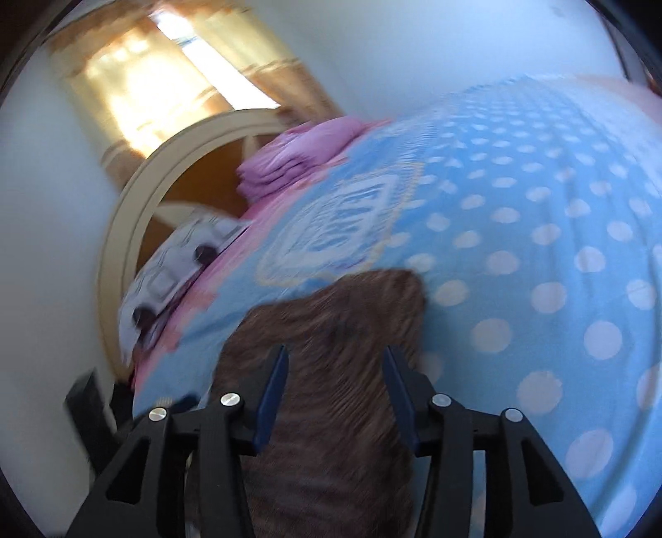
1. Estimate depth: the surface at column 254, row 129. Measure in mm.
1135 mm
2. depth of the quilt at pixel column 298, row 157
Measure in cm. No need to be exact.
87 cm
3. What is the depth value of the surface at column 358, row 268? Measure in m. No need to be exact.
0.28 m
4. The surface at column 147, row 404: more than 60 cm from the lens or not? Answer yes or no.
No
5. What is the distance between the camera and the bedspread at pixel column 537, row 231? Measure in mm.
174 mm
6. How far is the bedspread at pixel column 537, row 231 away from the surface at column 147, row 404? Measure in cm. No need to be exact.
62 cm
